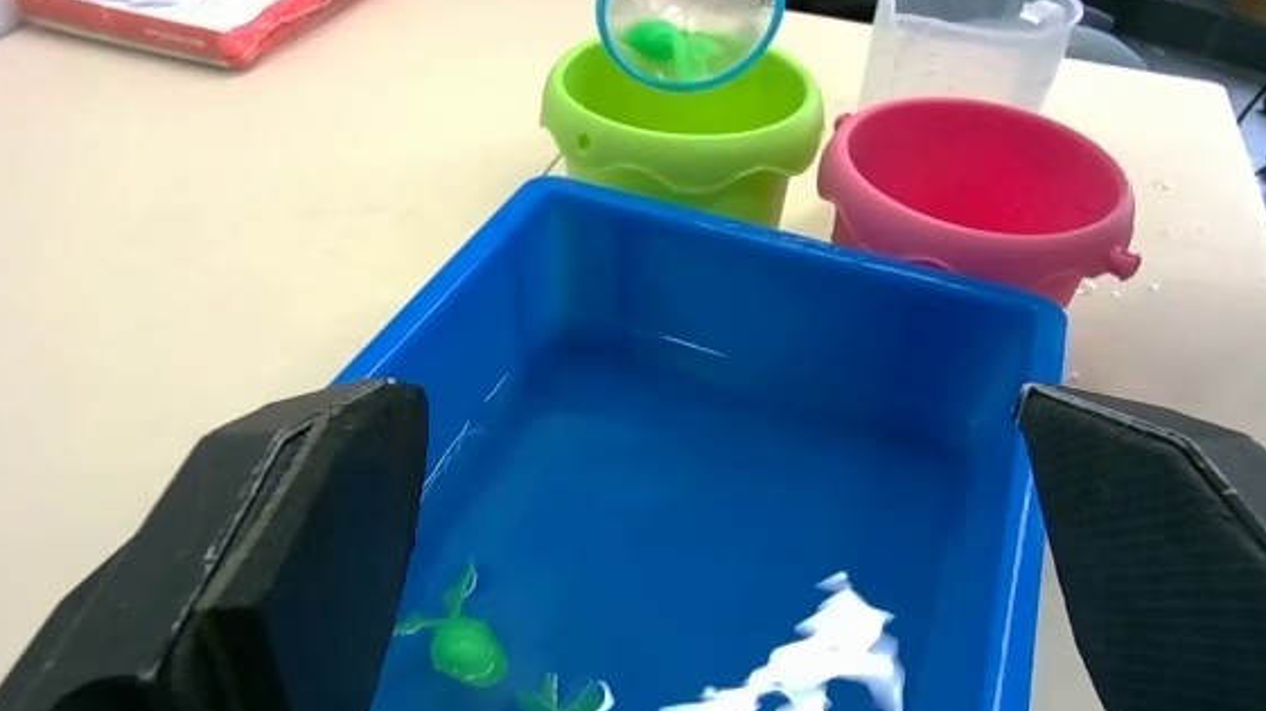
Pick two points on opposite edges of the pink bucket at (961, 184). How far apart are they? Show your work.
True span ≈ 10.8 cm
Edge pixels: (827, 148), (1132, 231)
Span in pixels = √((1132 − 827)² + (231 − 148)²) = 316 px
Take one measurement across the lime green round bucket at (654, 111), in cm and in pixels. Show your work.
True span ≈ 10.3 cm
Edge pixels: (547, 87), (818, 148)
Span in pixels = √((818 − 547)² + (148 − 87)²) = 278 px
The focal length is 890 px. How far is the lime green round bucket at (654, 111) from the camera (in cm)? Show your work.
Depth = focal length × true span ÷ span in pixels = 890 × 10.3 ÷ 278 = 33.0 cm
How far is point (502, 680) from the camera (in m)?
0.237
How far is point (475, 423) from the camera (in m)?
0.301
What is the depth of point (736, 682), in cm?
23.7
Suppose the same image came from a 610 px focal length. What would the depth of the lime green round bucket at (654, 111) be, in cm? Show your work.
Depth = focal length × true span ÷ span in pixels = 610 × 10.3 ÷ 278 = 22.6 cm
